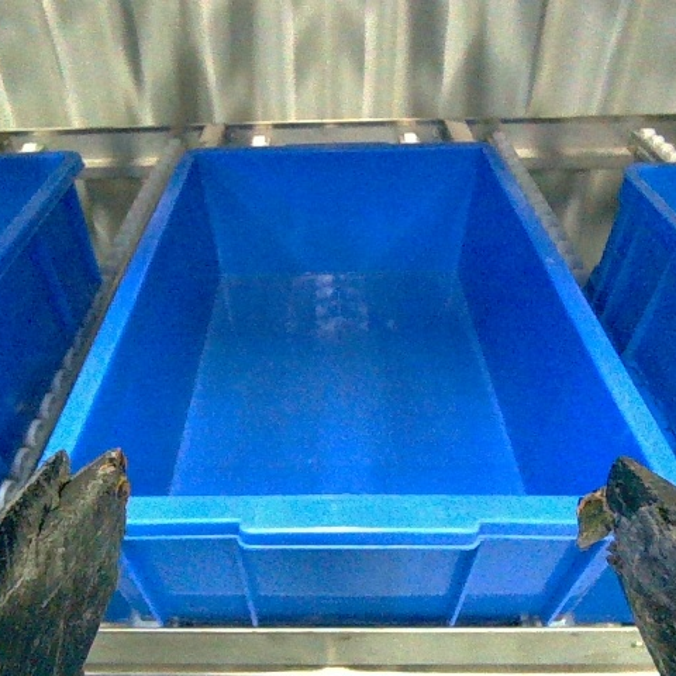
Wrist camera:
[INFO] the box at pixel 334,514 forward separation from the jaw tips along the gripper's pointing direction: 0.136 m
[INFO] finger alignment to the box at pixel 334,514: Left by 0.001 m / down by 0.156 m
